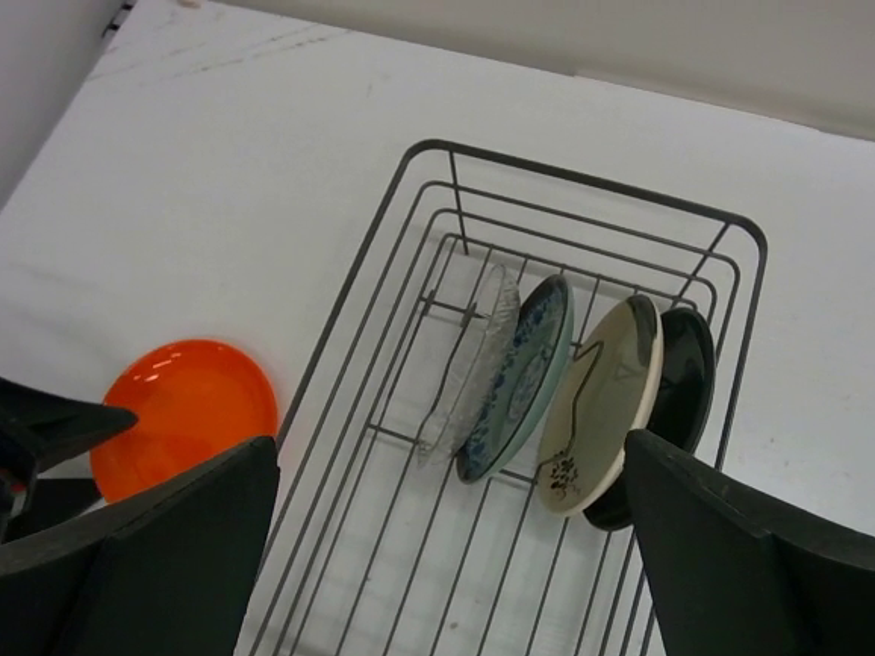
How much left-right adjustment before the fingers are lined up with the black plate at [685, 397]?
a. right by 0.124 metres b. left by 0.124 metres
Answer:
a
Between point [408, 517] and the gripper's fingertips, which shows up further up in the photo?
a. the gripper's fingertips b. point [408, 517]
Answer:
a
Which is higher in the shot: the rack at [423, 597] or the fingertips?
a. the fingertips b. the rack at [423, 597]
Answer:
a
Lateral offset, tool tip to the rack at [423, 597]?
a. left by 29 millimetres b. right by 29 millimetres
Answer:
a
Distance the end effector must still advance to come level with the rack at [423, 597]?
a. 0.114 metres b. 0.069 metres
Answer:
b
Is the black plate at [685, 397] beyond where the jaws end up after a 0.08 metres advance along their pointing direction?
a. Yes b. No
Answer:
a
